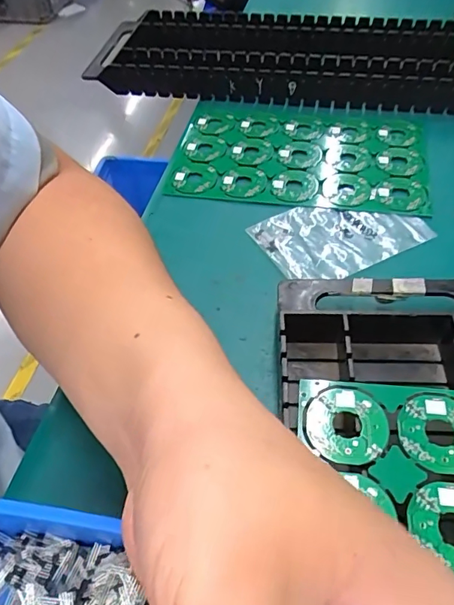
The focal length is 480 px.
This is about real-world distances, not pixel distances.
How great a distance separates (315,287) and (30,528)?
208mm

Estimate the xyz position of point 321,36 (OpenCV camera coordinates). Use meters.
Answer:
(0.101, -0.284, 0.510)

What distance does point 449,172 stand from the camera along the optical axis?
0.396 m

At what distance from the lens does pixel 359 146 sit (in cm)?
43.0

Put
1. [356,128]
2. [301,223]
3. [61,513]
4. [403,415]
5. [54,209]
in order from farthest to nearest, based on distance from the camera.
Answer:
1. [356,128]
2. [301,223]
3. [54,209]
4. [403,415]
5. [61,513]

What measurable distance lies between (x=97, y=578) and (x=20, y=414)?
0.984ft

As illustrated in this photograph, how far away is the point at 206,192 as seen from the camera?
0.402 metres

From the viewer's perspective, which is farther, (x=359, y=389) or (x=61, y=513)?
(x=359, y=389)

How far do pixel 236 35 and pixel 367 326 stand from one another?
14.79 inches

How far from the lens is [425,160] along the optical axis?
1.346 ft

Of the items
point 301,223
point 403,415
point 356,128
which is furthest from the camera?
point 356,128

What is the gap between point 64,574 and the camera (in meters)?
0.222

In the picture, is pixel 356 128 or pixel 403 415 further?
pixel 356 128

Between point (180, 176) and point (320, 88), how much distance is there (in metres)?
0.171

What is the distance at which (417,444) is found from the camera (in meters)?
0.225

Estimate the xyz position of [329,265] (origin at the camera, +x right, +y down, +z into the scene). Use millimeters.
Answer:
(74, -27, 345)

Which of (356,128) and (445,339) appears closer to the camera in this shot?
(445,339)

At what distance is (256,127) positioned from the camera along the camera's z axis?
462 mm

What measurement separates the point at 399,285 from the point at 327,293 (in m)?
0.046

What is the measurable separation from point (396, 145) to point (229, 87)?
18.1 cm

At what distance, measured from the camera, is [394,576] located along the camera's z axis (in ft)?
0.351

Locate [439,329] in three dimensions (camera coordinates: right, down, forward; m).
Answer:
(0.127, 0.016, 0.285)

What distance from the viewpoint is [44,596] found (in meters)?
0.216
